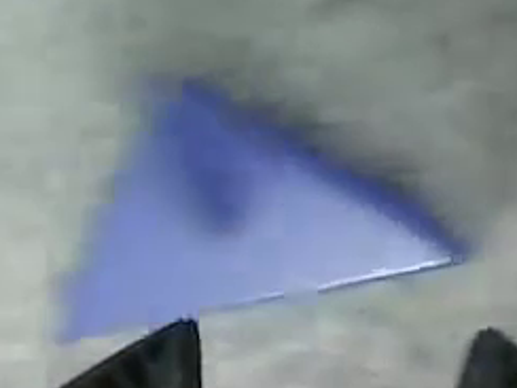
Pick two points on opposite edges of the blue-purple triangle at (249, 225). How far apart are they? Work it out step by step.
Actual span ≈ 3.4 cm
Edges: (221, 90), (265, 300)
Span in pixels = √((265 - 221)² + (300 - 90)²) = 215 px
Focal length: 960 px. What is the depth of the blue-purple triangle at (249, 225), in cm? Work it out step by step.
Depth = focal length × actual span / span in pixels = 960 × 3.4 / 215 = 15.2 cm
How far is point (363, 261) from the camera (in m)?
0.146
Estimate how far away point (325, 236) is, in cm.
14.6
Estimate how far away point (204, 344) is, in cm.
16.3
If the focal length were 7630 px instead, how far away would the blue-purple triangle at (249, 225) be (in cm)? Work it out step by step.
Depth = focal length × actual span / span in pixels = 7630 × 3.4 / 215 = 120.7 cm
